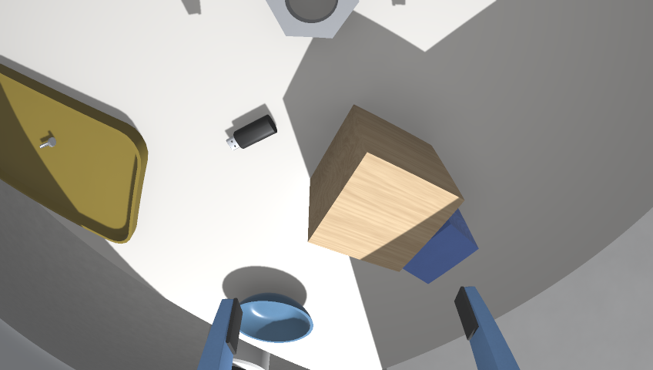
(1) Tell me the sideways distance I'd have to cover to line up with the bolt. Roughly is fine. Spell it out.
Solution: Twenty-two centimetres left
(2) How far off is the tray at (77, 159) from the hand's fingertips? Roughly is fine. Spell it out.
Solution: Twenty-two centimetres
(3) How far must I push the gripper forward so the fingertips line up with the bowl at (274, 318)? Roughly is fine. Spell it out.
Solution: Ten centimetres
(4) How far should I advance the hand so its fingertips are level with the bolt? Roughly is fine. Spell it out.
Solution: Ten centimetres
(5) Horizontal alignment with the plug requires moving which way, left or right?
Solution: Left
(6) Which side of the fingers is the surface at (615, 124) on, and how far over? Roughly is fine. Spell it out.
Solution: Twenty-three centimetres right
